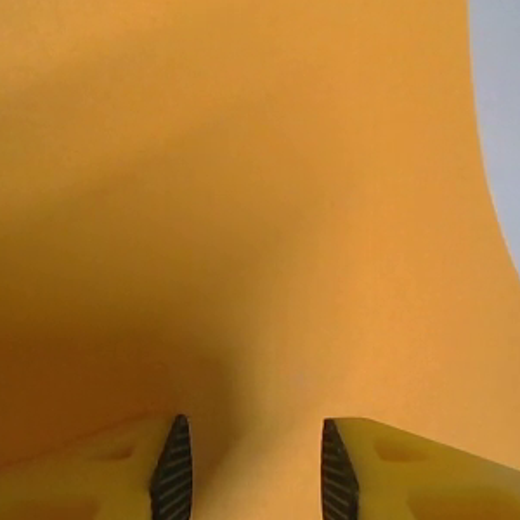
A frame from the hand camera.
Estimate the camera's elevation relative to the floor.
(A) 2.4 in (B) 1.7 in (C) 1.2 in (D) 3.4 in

D

